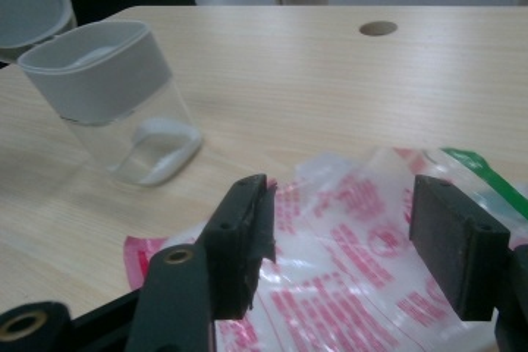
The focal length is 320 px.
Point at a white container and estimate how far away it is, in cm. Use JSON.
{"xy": [97, 71], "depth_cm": 19.2}
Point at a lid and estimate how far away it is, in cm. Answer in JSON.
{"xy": [33, 18], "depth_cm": 22.5}
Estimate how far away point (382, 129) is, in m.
0.273
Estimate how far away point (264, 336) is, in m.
0.120
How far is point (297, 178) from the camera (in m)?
0.187
